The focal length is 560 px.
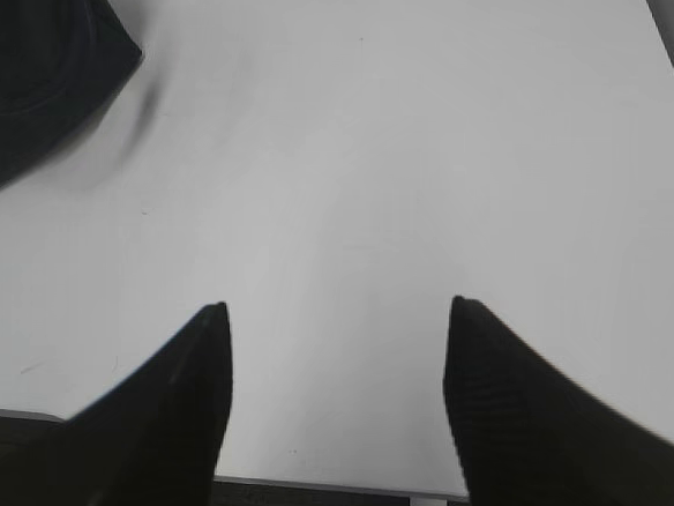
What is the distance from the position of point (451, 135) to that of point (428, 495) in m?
0.265

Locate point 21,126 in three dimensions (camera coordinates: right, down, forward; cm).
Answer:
(-20.9, -8.4, 37.7)

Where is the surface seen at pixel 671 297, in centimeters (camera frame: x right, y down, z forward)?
(22.0, 2.9, 37.5)

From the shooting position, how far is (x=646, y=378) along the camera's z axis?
1.133ft

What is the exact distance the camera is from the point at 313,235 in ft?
1.298

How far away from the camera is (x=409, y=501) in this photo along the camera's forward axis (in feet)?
1.016

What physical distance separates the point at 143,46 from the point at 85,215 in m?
0.180

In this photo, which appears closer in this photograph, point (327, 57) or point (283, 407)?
point (283, 407)

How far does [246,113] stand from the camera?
45.4 cm

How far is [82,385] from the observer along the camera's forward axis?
1.104 feet

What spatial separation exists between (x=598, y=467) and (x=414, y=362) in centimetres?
28.6

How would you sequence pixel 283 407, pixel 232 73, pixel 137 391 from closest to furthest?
pixel 137 391
pixel 283 407
pixel 232 73

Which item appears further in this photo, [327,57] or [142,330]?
[327,57]

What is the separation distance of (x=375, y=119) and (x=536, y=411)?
1.305 feet

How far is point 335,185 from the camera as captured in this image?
0.419 meters

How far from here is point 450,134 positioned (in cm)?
44.8

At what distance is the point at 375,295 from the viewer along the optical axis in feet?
1.220

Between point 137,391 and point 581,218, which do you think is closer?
point 137,391

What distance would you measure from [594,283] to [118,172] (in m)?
0.345

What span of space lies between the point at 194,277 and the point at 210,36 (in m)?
0.246

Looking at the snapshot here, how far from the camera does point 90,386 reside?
336mm

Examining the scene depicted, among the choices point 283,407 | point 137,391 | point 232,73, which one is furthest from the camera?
point 232,73

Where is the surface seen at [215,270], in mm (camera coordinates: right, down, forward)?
(-81, 12, 379)
